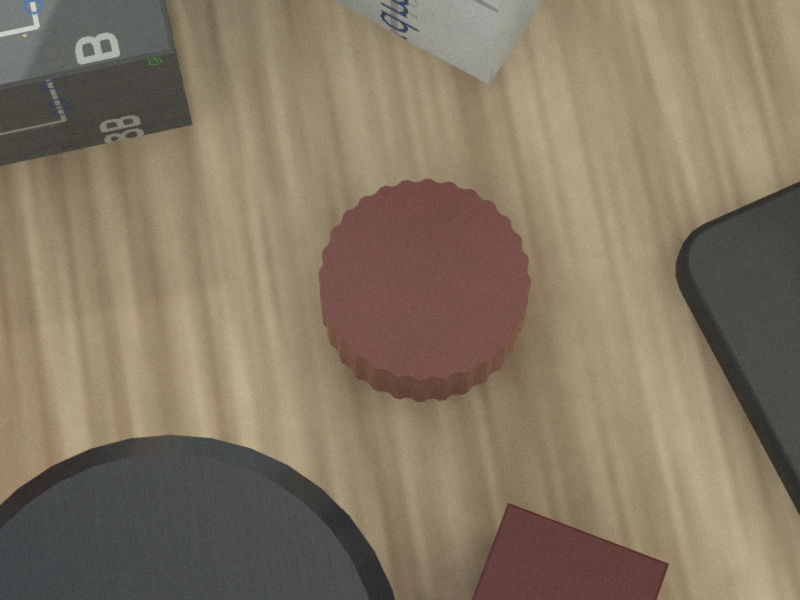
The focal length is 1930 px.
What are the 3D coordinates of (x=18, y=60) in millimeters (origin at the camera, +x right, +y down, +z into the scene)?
(-79, -49, 398)

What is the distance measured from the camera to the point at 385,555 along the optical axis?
0.407 m

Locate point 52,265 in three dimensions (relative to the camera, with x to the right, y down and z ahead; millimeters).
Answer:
(-77, -8, 426)

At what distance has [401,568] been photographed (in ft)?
1.332

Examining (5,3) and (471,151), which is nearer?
(5,3)

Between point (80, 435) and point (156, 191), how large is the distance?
58 mm

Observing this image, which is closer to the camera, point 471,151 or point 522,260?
point 522,260

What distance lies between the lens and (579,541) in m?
0.374

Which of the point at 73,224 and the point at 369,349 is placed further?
the point at 73,224

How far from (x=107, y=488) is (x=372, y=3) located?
171mm

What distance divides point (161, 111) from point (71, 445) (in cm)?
7.6

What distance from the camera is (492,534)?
408 mm

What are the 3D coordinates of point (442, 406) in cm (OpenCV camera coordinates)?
(0.9, 2.3, 41.7)

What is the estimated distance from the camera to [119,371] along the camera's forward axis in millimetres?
419

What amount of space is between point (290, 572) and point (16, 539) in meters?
0.042

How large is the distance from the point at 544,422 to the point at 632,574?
5.3 cm

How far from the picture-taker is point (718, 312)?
415 mm

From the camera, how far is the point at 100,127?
426mm

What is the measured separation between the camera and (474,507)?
1.345 ft

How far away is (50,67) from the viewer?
15.66 inches

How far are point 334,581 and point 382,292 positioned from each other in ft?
0.394
